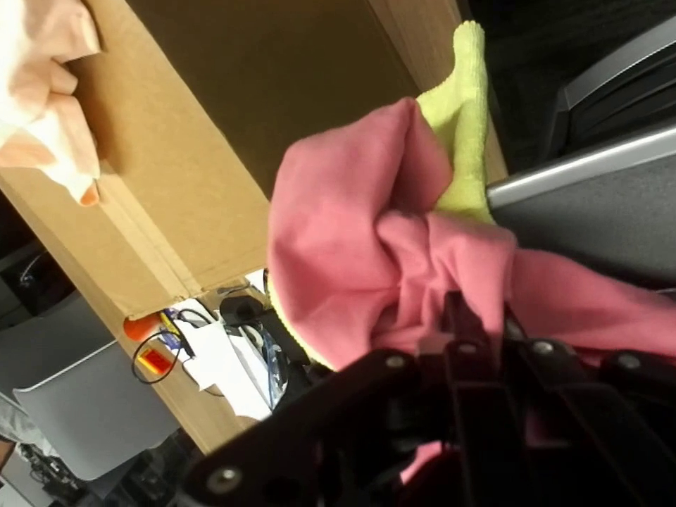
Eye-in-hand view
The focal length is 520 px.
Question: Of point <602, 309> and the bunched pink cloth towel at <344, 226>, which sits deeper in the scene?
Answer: the bunched pink cloth towel at <344, 226>

